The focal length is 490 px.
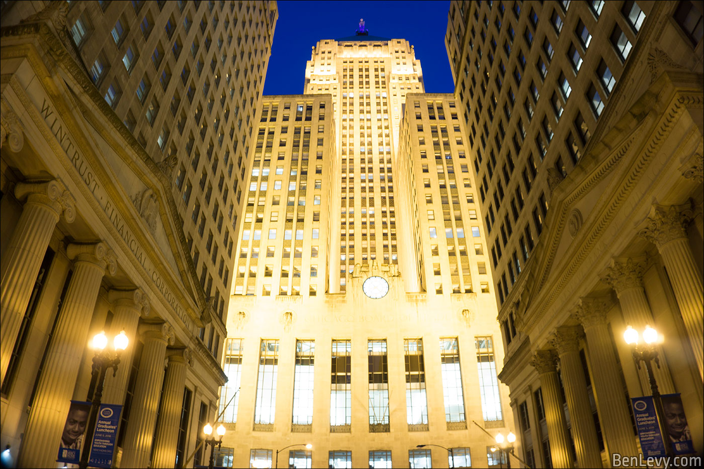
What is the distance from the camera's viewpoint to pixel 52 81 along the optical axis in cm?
1858

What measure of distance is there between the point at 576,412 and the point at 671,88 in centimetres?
2096

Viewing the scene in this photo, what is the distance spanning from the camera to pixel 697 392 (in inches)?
819

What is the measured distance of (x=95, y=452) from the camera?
17766mm

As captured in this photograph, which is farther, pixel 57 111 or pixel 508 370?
pixel 508 370

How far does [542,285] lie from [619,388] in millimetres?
9346

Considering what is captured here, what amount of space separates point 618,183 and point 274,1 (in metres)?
62.7

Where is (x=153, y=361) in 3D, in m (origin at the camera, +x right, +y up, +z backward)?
(-12.59, -8.07, -30.95)

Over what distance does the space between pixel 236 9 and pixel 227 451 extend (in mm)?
53797

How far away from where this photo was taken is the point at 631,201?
23125 mm

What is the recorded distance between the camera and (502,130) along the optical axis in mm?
46406

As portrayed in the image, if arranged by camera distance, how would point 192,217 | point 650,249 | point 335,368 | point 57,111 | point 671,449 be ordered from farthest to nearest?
point 335,368, point 192,217, point 650,249, point 57,111, point 671,449

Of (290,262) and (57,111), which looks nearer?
(57,111)

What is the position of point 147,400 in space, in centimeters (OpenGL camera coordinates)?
(-1243, -1012, -2966)

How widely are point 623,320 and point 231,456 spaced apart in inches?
2085

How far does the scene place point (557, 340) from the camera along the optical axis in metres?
33.0

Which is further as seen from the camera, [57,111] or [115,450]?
[115,450]

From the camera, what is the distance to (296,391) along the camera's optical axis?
6925 centimetres

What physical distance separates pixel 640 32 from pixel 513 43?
2006 centimetres

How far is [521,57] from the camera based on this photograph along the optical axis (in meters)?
40.7

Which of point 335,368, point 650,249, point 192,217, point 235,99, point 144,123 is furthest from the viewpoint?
point 335,368

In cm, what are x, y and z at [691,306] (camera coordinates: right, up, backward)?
(1350, -288, -1938)

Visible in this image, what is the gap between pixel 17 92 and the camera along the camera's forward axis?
1656cm
